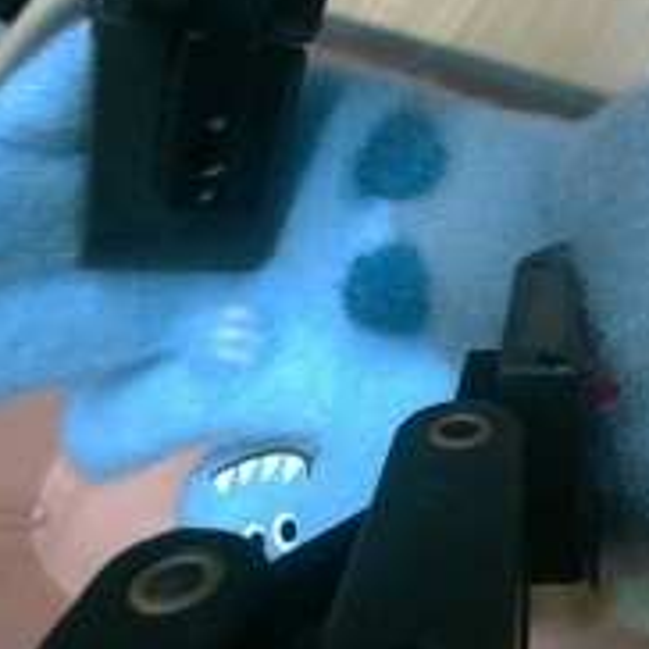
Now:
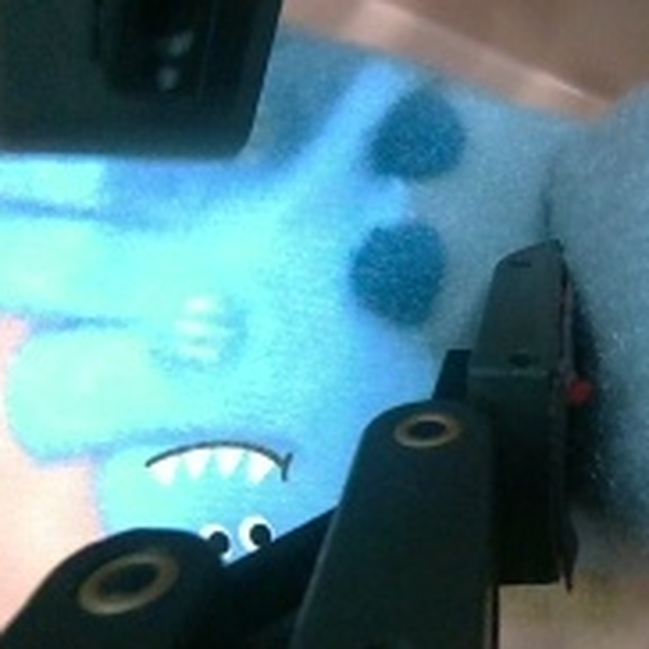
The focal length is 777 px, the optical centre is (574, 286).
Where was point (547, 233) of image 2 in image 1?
moved
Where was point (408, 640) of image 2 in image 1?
on the gripper
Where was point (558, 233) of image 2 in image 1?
moved
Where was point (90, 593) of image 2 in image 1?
on the gripper
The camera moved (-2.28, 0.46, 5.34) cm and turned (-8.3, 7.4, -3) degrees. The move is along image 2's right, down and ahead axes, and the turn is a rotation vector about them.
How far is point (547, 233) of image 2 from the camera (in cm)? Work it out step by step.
Match in image 1: it moved, so can't triangulate
Depth ≈ 10.1 cm
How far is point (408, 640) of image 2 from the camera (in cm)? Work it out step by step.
Match in image 1: it moves with the camera, so can't triangulate
Depth ≈ 4.8 cm
